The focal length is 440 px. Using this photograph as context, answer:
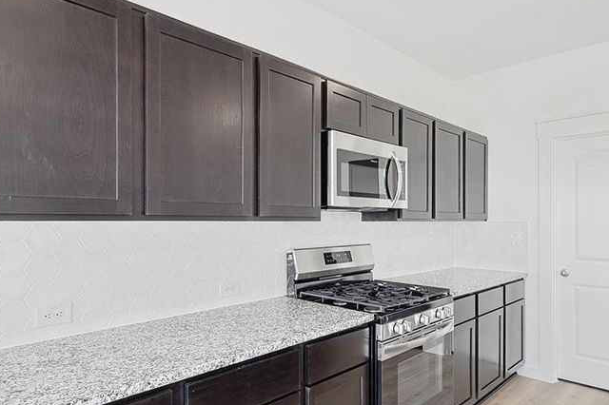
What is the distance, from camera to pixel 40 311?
1.63m

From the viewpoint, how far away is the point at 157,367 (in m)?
1.35

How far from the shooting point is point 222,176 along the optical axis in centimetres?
189

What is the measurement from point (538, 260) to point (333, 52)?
2560 mm

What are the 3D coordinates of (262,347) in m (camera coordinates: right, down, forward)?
(-0.16, 0.54, 1.60)

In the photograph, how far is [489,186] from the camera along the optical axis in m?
4.27

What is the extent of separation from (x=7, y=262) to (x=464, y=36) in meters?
3.27

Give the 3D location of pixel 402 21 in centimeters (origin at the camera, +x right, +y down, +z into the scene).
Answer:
(67, -124, 311)

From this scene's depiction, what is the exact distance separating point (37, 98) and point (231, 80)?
0.81 metres

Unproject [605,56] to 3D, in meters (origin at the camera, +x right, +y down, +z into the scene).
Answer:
(2.38, -1.15, 3.61)

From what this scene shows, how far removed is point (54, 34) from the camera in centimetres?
143

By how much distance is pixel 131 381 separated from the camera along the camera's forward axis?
1235 mm

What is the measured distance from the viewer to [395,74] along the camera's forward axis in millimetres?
3595

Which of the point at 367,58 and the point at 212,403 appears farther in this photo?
the point at 367,58

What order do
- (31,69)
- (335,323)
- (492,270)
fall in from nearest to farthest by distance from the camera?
(31,69) → (335,323) → (492,270)

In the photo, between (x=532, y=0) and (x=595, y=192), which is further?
(x=595, y=192)

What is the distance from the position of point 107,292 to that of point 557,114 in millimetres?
3798

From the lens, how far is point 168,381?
4.28 feet

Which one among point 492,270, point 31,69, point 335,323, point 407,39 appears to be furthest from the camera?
point 492,270

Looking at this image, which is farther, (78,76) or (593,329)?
(593,329)

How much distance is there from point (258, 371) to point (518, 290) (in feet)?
9.69

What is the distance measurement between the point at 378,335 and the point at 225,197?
100 centimetres

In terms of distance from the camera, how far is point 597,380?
11.9 feet
